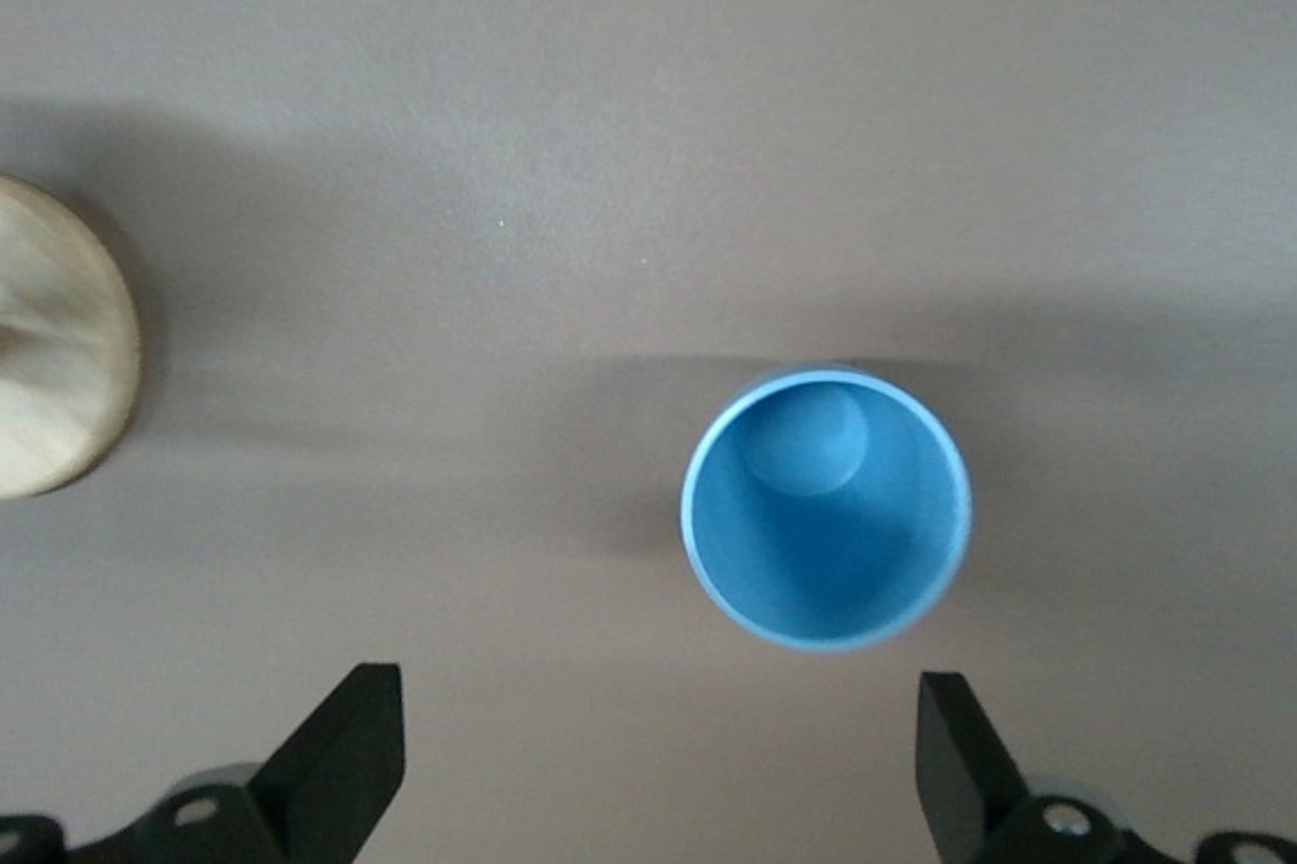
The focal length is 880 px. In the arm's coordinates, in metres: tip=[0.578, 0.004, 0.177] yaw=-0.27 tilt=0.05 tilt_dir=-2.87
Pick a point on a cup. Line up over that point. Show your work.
Cup: pixel (828, 492)
Going straight down, the gripper lands at: (693, 582)
Gap right in the picture ≈ 0.045 m
Gap up in the picture ≈ 0.001 m
Picture right, in the arm's axes = (cos(yaw), sin(yaw)) = (cos(-0.27), sin(-0.27)) = (0.964, -0.267)
Picture up, in the arm's axes = (-sin(yaw), cos(yaw)) = (0.267, 0.964)
Move = gap right · picture right + gap up · picture up = 0.045 · (0.964, -0.267) + 0.001 · (0.267, 0.964) = (0.044, -0.011) m
Target = tip + move = (0.578, 0.004) + (0.044, -0.011) = (0.622, -0.007) m
Length of the move = √(0.044² + (-0.011)²) = 0.045 m
Lined up before moving (within 0.02 m)? 0.045 ≥ 0.02, so no
